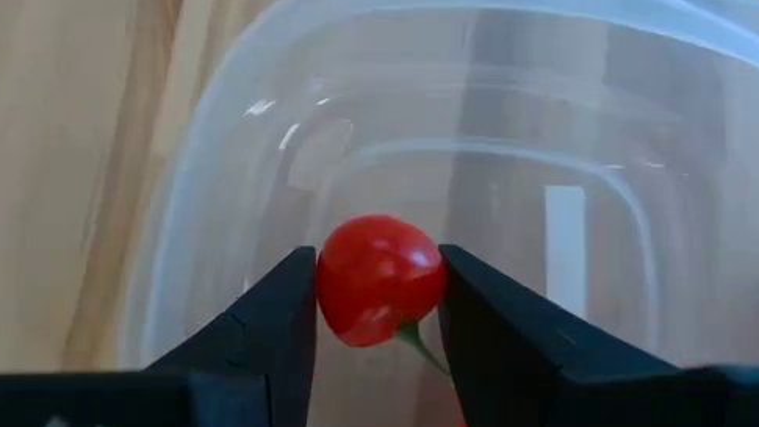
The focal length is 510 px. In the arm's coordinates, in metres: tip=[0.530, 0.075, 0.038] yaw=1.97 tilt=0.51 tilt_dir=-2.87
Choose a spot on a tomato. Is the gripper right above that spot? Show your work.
Tomato: at (379, 268)
Going straight down, the gripper lands at: (382, 269)
Offset right in the image ≈ -0.002 m
Offset up in the image ≈ 0.001 m
Image right, in the arm's axes = (cos(yaw), sin(yaw)) = (cos(1.97), sin(1.97)) = (-0.389, 0.921)
Image up, in the arm's axes = (-sin(yaw), cos(yaw)) = (-0.921, -0.389)
Move = offset right · image right + offset up · image up = -0.002 · (-0.389, 0.921) + 0.001 · (-0.921, -0.389) = (0.000, -0.002) m
Goal = tip + move = (0.530, 0.075) + (0.000, -0.002) = (0.530, 0.073) m
Distance to move = √(0.000² + (-0.002)²) = 0.002 m
Lined up (within 0.02 m)? 0.002 < 0.02, so yes
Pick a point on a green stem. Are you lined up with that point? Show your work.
Green stem: at (407, 333)
Going straight down, the gripper lands at: (382, 269)
Offset right in the image ≈ 0.004 m
Offset up in the image ≈ -0.013 m
Image right, in the arm's axes = (cos(yaw), sin(yaw)) = (cos(1.97), sin(1.97)) = (-0.389, 0.921)
Image up, in the arm's axes = (-sin(yaw), cos(yaw)) = (-0.921, -0.389)
Move = offset right · image right + offset up · image up = 0.004 · (-0.389, 0.921) + (-0.013) · (-0.921, -0.389) = (0.010, 0.009) m
Goal = tip + move = (0.530, 0.075) + (0.010, 0.009) = (0.540, 0.084) m
Distance to move = √(0.010² + 0.009²) = 0.013 m
Lined up (within 0.02 m)? 0.013 < 0.02, so yes
